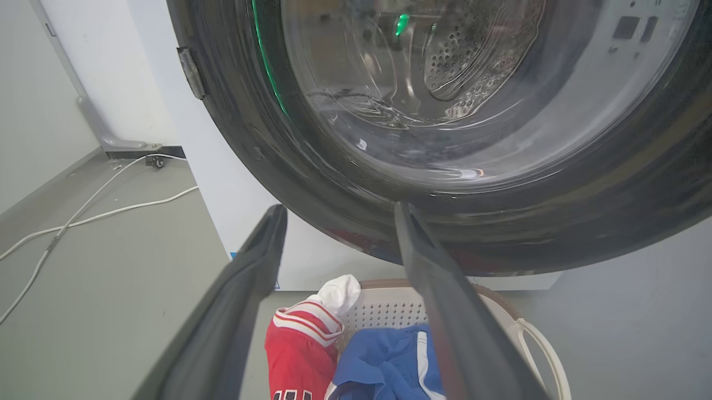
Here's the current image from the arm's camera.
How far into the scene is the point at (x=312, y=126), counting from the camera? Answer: 0.319 m
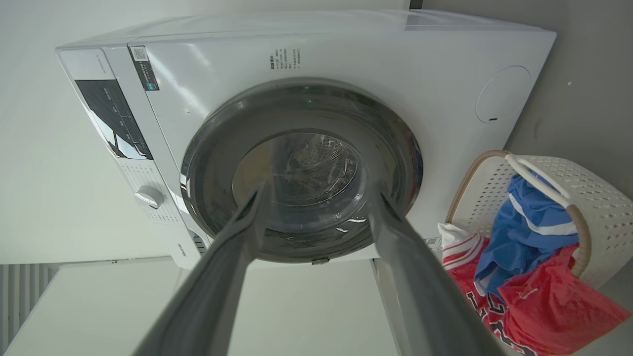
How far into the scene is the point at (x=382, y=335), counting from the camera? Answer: 1.218 m
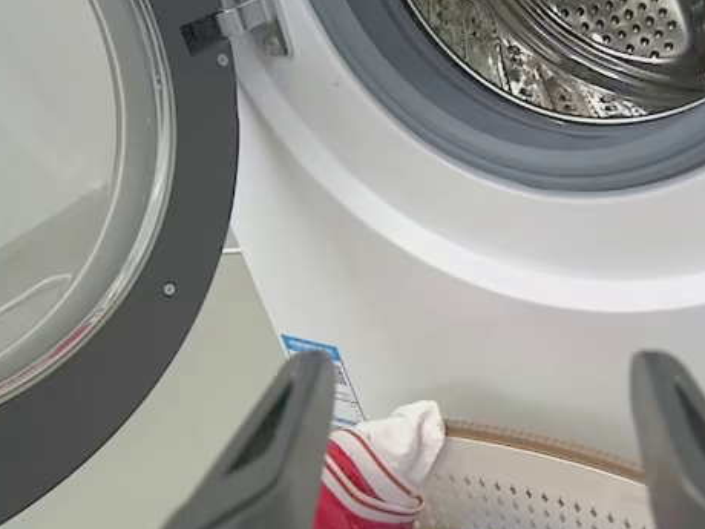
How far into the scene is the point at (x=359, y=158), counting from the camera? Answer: 0.571 m
